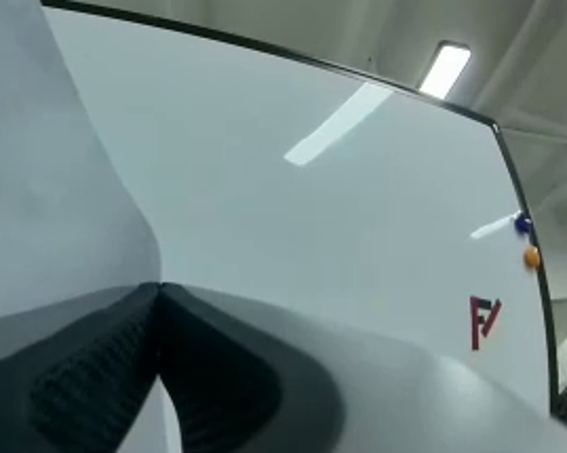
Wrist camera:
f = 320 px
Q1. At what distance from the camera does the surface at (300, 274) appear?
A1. 12.2 inches

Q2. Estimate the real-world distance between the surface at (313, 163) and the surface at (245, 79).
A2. 5.5 inches

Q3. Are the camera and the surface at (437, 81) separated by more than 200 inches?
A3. no

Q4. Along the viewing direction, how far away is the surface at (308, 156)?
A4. 14.4 inches

